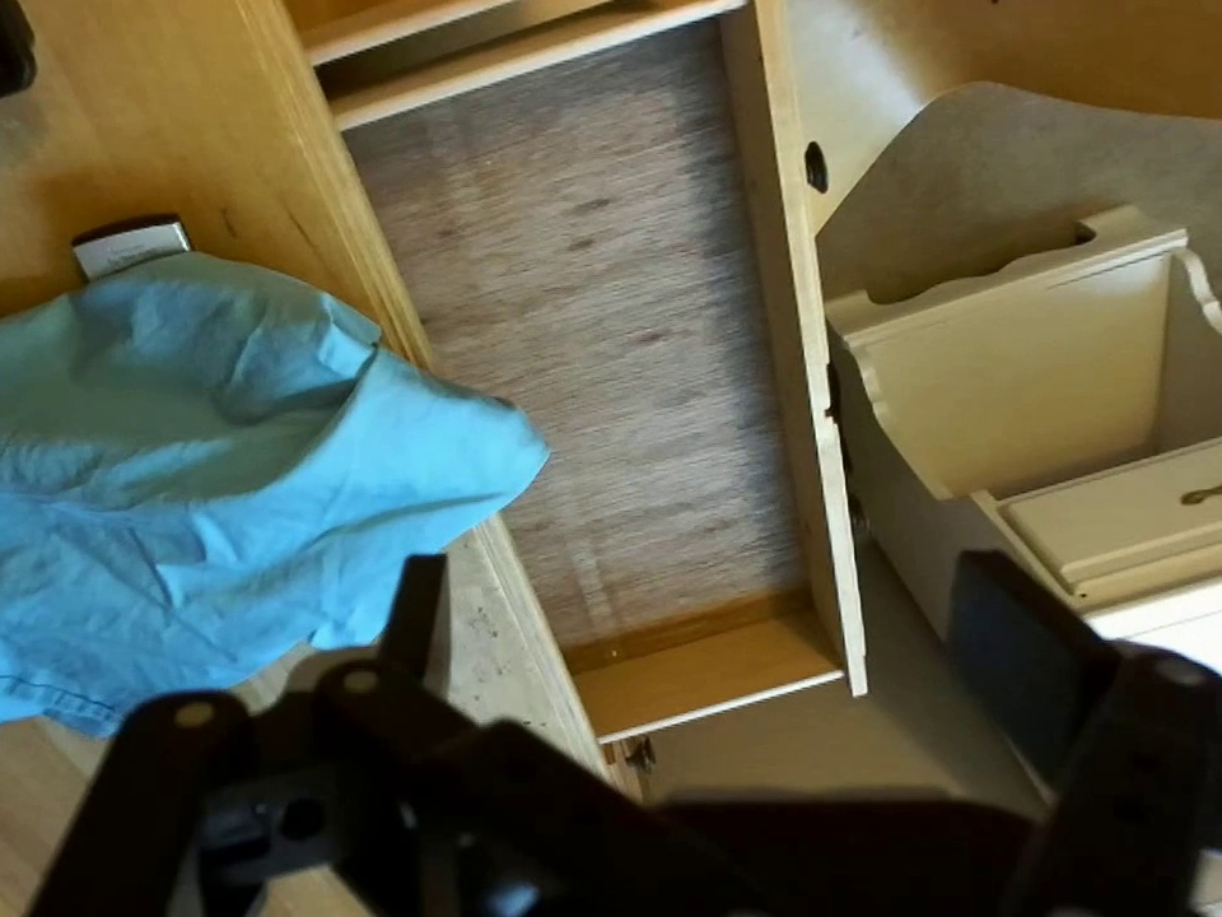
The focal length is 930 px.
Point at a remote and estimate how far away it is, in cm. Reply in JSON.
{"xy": [134, 245], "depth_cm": 43.0}
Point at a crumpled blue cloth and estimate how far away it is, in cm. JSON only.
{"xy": [153, 470], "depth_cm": 43.8}
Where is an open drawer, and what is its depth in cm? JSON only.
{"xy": [587, 320], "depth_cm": 62.5}
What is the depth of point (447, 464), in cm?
45.4
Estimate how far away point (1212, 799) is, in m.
0.088
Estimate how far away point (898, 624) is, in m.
1.175
